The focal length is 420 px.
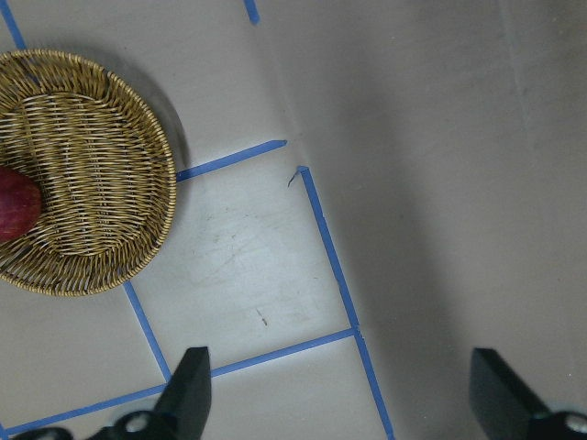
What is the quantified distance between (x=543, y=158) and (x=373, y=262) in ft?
0.700

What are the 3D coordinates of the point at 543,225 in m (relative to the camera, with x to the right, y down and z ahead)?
(0.273, 0.007, 0.470)

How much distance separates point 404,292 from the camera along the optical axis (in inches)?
19.13

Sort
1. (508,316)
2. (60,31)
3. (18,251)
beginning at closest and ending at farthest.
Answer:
(60,31) → (18,251) → (508,316)

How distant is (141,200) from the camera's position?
1.497ft

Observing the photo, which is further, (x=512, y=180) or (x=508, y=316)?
(x=508, y=316)

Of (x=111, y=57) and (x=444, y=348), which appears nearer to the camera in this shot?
(x=111, y=57)

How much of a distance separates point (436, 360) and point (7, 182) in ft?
1.630

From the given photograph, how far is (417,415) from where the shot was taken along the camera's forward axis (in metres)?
0.519

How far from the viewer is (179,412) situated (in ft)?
0.373

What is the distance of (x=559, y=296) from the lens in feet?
1.600

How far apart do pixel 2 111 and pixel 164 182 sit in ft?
0.587

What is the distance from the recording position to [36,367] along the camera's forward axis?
505 millimetres

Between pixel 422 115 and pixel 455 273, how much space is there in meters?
0.181

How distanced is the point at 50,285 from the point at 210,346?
0.611ft

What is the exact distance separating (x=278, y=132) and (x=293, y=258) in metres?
0.141

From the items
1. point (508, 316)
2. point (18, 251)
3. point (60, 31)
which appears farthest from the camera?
point (508, 316)

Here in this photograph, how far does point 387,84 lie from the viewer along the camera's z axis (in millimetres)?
438

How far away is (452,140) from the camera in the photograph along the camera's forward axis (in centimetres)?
45.0

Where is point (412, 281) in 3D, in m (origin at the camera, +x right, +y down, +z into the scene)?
(0.130, 0.071, 0.483)

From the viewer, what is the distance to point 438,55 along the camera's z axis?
17.03 inches

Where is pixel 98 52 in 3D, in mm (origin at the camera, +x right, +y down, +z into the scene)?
(-203, -170, 431)

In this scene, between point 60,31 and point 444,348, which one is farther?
point 444,348
